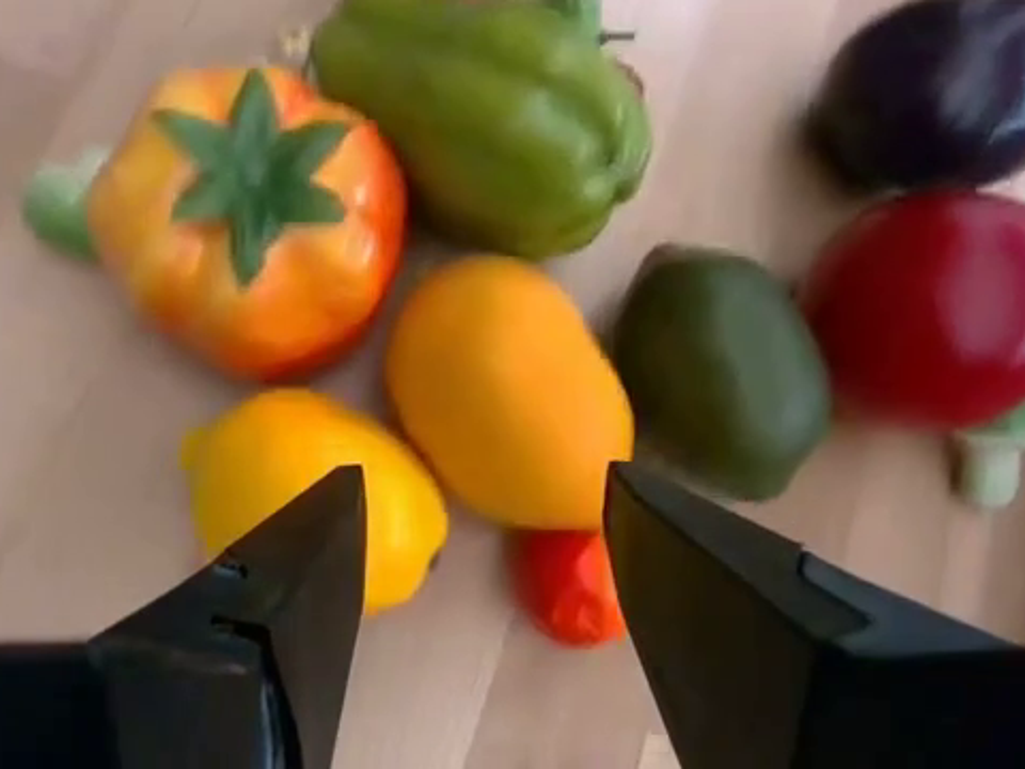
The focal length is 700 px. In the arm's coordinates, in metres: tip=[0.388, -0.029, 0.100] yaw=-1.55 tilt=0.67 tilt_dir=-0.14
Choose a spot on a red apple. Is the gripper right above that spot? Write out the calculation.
Red apple: at (949, 297)
Spot straight below the gripper: (422, 538)
Error right in the picture ~ 0.139 m
Error up in the picture ~ 0.063 m
Picture right, in the arm's axes = (cos(yaw), sin(yaw)) = (cos(-1.55), sin(-1.55)) = (0.021, -1.000)
Picture up, in the arm's axes = (-sin(yaw), cos(yaw)) = (1.000, 0.021)
Move = error right * picture right + error up * picture up = 0.139 * (0.021, -1.000) + 0.063 * (1.000, 0.021) = (0.066, -0.138) m
New position = tip + move = (0.388, -0.029) + (0.066, -0.138) = (0.454, -0.167) m
Length of the move = sqrt(0.066**2 + (-0.138)**2) = 0.153 m
Lined up (within 0.02 m)? 0.153 >= 0.02, so no
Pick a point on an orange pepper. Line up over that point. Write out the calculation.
Orange pepper: at (246, 214)
Spot straight below the gripper: (422, 538)
Error right in the picture ~ -0.044 m
Error up in the picture ~ 0.069 m
Picture right, in the arm's axes = (cos(yaw), sin(yaw)) = (cos(-1.55), sin(-1.55)) = (0.021, -1.000)
Picture up, in the arm's axes = (-sin(yaw), cos(yaw)) = (1.000, 0.021)
Move = error right * picture right + error up * picture up = -0.044 * (0.021, -1.000) + 0.069 * (1.000, 0.021) = (0.068, 0.045) m
New position = tip + move = (0.388, -0.029) + (0.068, 0.045) = (0.456, 0.016) m
Length of the move = sqrt(0.068**2 + 0.045**2) = 0.082 m
Already lined up (within 0.02 m)? 0.082 >= 0.02, so no
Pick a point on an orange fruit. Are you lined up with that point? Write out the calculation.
Orange fruit: at (505, 389)
Spot straight below the gripper: (422, 538)
Error right in the picture ~ 0.018 m
Error up in the picture ~ 0.034 m
Picture right, in the arm's axes = (cos(yaw), sin(yaw)) = (cos(-1.55), sin(-1.55)) = (0.021, -1.000)
Picture up, in the arm's axes = (-sin(yaw), cos(yaw)) = (1.000, 0.021)
Move = error right * picture right + error up * picture up = 0.018 * (0.021, -1.000) + 0.034 * (1.000, 0.021) = (0.034, -0.017) m
New position = tip + move = (0.388, -0.029) + (0.034, -0.017) = (0.422, -0.046) m
Length of the move = sqrt(0.034**2 + (-0.017)**2) = 0.038 m
Lined up (within 0.02 m)? 0.038 >= 0.02, so no
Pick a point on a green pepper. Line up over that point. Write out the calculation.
Green pepper: at (485, 118)
Spot straight below the gripper: (422, 538)
Error right in the picture ~ 0.011 m
Error up in the picture ~ 0.096 m
Picture right, in the arm's axes = (cos(yaw), sin(yaw)) = (cos(-1.55), sin(-1.55)) = (0.021, -1.000)
Picture up, in the arm's axes = (-sin(yaw), cos(yaw)) = (1.000, 0.021)
Move = error right * picture right + error up * picture up = 0.011 * (0.021, -1.000) + 0.096 * (1.000, 0.021) = (0.096, -0.009) m
New position = tip + move = (0.388, -0.029) + (0.096, -0.009) = (0.484, -0.038) m
Length of the move = sqrt(0.096**2 + (-0.009)**2) = 0.096 m
Already lined up (within 0.02 m)? 0.096 >= 0.02, so no
